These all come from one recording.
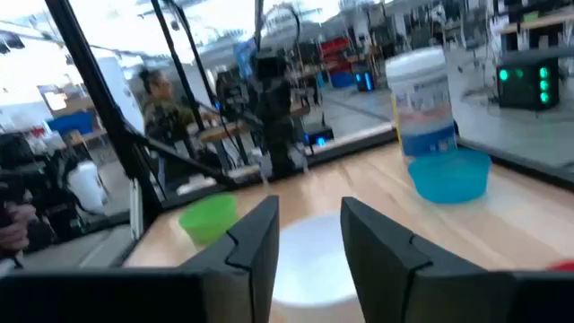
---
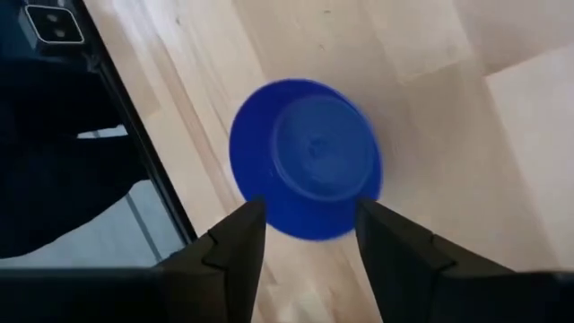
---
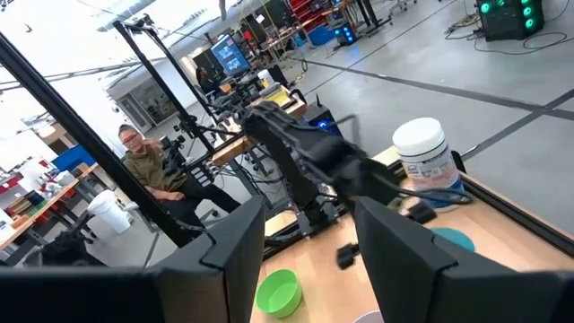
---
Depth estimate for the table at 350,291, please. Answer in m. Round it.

0.7

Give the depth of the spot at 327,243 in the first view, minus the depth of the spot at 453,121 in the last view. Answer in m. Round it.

-2.1

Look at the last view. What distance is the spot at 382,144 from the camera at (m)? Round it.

2.7

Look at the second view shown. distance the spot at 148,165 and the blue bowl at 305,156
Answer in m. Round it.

0.2

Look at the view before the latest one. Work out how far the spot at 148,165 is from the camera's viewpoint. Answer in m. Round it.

0.4

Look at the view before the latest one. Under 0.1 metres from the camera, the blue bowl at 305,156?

no

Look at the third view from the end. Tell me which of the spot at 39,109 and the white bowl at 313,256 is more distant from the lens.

spot at 39,109

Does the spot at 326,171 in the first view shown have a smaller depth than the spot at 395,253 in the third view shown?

no

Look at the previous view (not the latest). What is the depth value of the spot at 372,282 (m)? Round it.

0.1

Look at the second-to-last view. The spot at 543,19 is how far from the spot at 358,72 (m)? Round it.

0.1

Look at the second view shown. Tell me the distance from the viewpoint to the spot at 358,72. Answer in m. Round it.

0.2

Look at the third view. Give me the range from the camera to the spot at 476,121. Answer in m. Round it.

2.3

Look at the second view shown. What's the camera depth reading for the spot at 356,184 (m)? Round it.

0.2

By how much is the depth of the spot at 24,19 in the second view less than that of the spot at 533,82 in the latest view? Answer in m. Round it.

2.0

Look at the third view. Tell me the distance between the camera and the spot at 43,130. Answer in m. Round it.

4.2

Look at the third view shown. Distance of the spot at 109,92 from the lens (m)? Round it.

4.6

